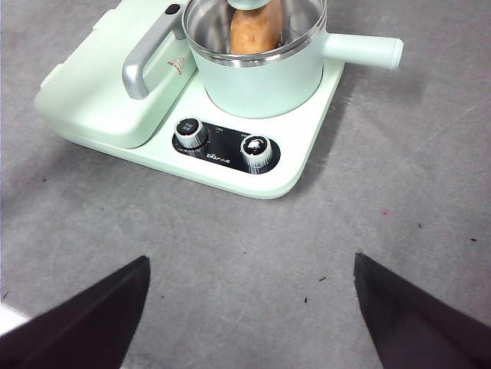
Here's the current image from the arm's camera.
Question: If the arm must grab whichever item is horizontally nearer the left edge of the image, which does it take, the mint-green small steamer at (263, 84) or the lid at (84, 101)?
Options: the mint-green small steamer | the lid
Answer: the lid

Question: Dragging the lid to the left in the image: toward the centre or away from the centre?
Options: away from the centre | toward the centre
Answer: away from the centre

